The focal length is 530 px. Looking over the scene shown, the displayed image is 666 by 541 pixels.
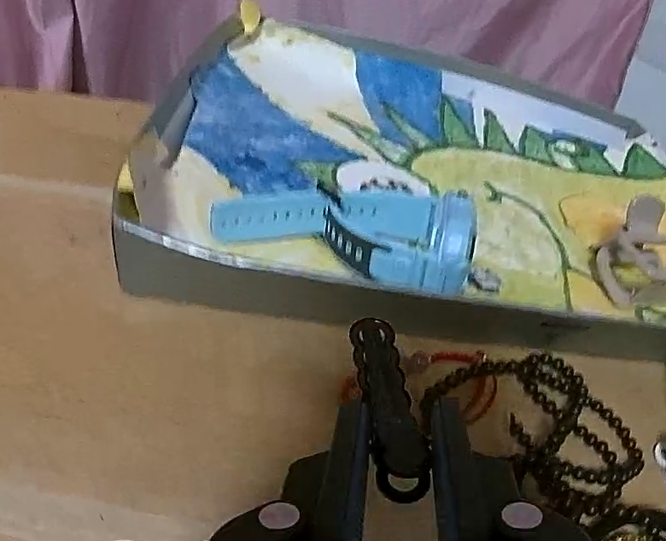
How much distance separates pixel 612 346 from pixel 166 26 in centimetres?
80.5

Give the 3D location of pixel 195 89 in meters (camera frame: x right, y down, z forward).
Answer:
(-0.083, -0.106, 0.291)

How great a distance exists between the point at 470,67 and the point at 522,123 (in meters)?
0.060

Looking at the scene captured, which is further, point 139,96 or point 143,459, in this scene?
point 139,96

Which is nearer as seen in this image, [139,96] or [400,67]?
[400,67]

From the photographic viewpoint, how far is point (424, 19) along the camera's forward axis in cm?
73.6

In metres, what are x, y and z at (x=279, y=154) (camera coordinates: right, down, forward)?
(-0.030, -0.064, 0.287)

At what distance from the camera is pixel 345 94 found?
35.6cm

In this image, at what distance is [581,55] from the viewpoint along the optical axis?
744 mm

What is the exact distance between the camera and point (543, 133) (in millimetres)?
381

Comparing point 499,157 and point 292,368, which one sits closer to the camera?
point 292,368

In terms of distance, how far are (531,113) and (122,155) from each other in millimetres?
308

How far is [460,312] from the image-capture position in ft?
0.648

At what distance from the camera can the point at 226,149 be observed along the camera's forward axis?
0.267 m

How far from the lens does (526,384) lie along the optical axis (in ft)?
0.684

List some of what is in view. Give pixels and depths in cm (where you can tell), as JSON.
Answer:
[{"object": "black hair clip", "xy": [382, 381], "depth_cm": 13.2}, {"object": "tray", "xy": [262, 286], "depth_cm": 19.4}, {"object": "black bead necklace", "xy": [570, 432]}, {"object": "watch", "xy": [366, 225]}]

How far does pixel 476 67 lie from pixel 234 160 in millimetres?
222

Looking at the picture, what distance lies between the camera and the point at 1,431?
0.149 metres
